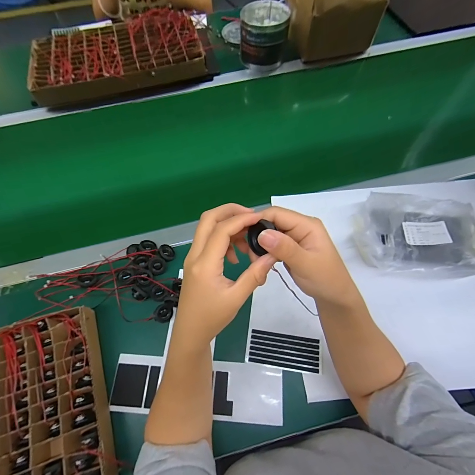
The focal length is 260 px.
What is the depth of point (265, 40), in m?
0.642
